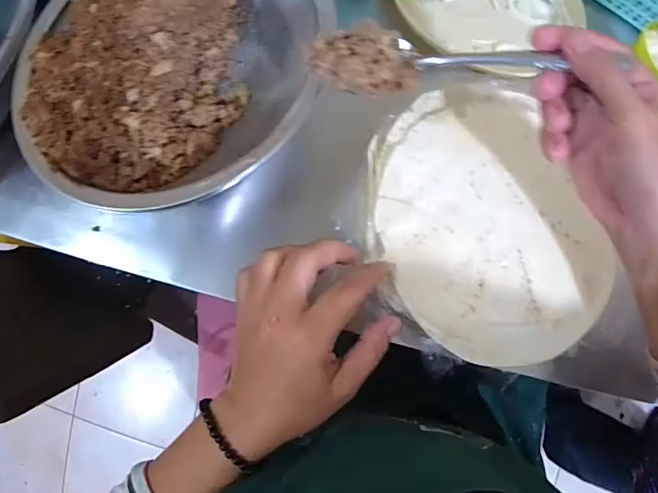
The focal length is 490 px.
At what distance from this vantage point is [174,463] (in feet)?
0.939

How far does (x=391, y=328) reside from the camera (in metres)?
0.292

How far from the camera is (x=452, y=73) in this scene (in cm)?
35.0

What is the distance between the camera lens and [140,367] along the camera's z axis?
100.6 cm

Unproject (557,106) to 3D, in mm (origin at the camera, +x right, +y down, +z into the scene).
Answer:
(116, -76, 228)

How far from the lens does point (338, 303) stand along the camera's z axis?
27.1 cm

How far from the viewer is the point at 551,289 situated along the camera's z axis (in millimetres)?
310

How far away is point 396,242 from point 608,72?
0.166 metres

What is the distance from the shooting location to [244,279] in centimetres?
29.1

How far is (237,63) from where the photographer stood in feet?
1.051

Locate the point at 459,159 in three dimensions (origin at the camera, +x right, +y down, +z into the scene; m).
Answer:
(0.088, -0.060, 0.321)

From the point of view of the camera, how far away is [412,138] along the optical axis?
0.322 m

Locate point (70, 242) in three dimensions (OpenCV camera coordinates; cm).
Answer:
(-21.0, -0.7, 35.7)
